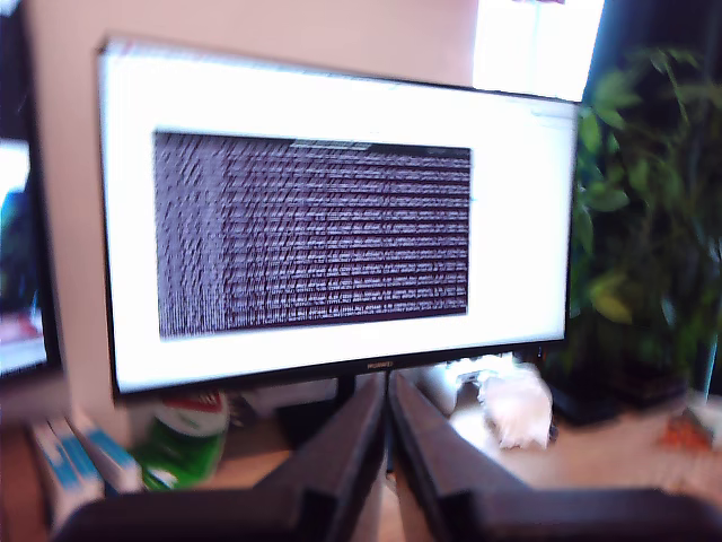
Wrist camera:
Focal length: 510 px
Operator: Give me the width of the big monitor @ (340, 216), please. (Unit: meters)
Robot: 0.323
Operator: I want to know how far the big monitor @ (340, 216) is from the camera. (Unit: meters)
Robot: 0.545
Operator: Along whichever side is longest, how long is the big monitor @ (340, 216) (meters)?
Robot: 0.539
